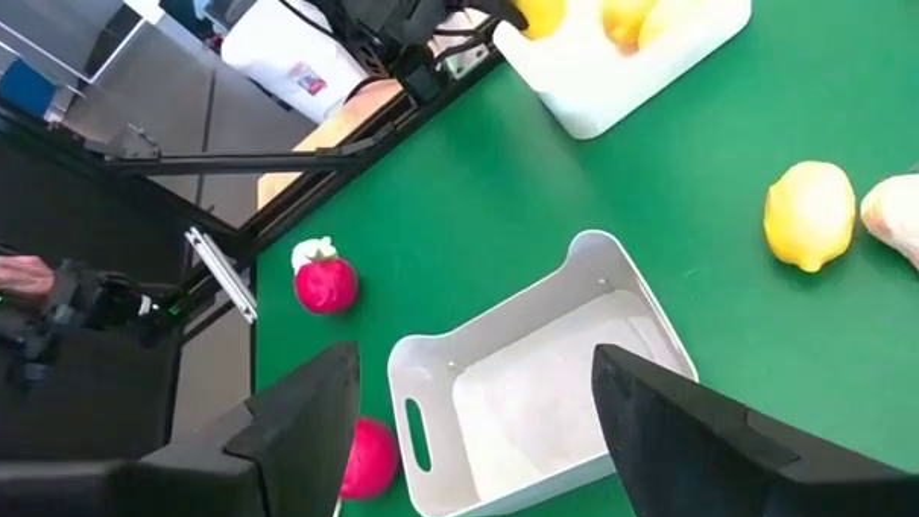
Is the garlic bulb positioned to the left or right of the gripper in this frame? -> Should be right.
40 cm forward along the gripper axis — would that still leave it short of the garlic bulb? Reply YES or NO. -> NO.
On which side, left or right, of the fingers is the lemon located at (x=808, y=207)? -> Right.
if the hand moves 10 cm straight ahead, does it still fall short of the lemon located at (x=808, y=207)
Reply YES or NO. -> YES.
